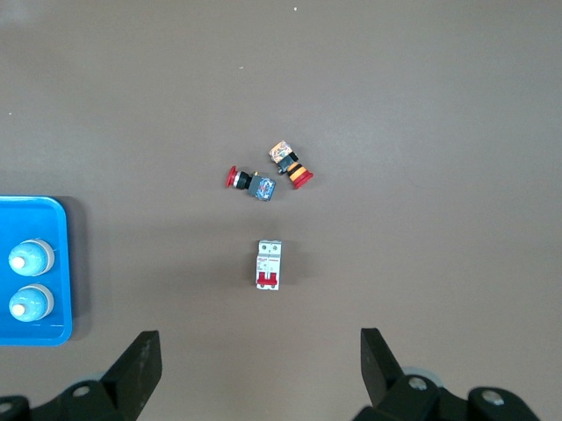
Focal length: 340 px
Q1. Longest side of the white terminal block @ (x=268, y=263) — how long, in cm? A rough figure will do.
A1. 8 cm end to end.

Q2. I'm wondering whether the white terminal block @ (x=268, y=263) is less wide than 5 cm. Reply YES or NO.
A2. YES.

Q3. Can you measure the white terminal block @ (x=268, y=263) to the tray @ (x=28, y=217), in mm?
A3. The distance is about 435 mm.

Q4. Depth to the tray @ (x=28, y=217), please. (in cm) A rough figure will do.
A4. 59 cm or so.

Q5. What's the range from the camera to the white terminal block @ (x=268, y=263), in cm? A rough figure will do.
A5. About 53 cm.

